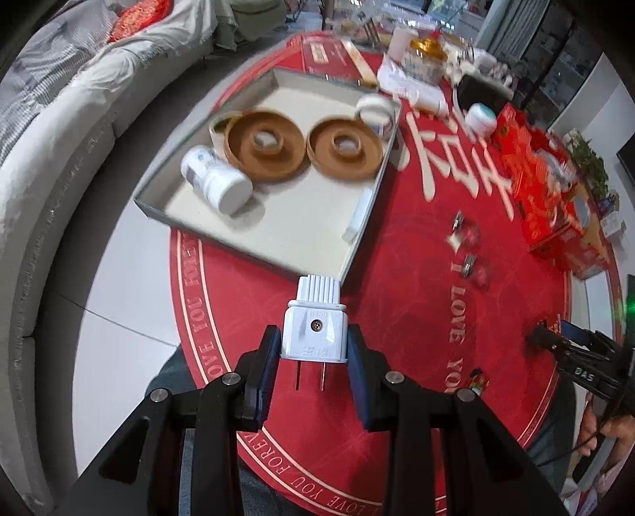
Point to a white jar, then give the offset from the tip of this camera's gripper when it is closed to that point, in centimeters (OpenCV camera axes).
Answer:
[375, 109], offset (7.4, -22.0, 9.8)

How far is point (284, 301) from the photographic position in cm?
19.7

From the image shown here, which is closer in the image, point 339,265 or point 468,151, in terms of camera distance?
point 339,265

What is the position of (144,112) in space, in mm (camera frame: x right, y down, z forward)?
(-849, -806, 821)

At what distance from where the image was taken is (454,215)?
0.25 m

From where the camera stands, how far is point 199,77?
0.98 m

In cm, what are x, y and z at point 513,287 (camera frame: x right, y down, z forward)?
(25.0, 2.1, 22.5)

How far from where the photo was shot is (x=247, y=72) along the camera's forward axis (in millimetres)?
322

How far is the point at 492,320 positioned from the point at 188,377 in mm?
321

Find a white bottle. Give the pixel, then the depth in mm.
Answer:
[216, 179], 181 mm

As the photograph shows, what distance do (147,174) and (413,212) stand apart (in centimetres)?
92.5

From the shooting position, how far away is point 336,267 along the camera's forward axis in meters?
0.21

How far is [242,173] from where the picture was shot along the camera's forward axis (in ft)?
0.62

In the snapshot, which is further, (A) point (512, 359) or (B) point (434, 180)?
(B) point (434, 180)

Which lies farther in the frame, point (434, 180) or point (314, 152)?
point (434, 180)

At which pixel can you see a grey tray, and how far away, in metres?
(278, 238), 0.210 metres

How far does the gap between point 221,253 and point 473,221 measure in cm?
28.6

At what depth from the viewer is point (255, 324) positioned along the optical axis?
0.19 m

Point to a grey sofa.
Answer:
[60, 159]

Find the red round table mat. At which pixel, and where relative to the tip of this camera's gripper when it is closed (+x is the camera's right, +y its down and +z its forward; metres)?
[397,310], offset (0.075, -0.001, 0.072)

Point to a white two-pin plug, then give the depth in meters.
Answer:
[314, 314], 0.107 meters

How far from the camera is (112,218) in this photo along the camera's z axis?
0.65 meters

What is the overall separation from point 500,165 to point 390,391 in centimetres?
45.4
